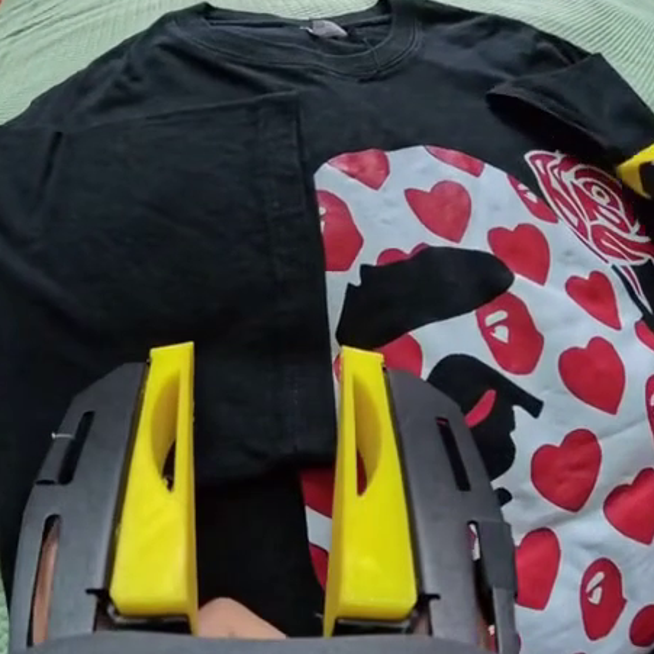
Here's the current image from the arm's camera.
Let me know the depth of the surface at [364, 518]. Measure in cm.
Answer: 7.3 centimetres
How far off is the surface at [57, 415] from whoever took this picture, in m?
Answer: 0.130 metres
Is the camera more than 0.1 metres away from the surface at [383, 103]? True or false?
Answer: true
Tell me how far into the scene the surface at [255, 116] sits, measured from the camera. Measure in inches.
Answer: 7.6 inches
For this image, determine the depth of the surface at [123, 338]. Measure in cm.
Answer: 14.4 centimetres
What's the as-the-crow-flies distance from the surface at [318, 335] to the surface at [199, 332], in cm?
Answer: 4.5 centimetres
